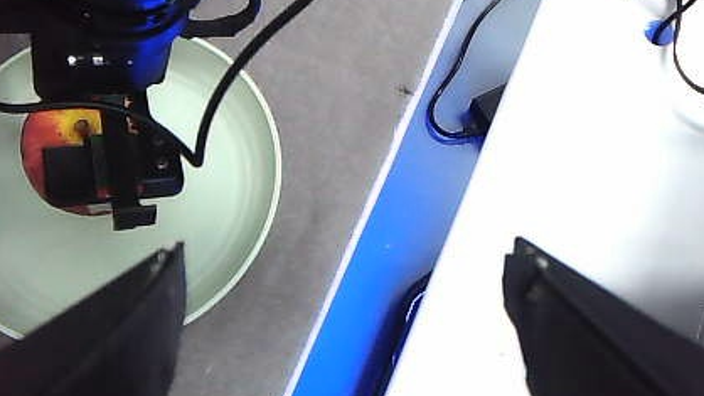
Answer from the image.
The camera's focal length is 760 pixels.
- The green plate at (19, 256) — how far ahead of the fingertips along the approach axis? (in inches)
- About 10.6 in.
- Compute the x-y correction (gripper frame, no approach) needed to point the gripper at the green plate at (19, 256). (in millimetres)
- Move 189 mm left and 162 mm down.
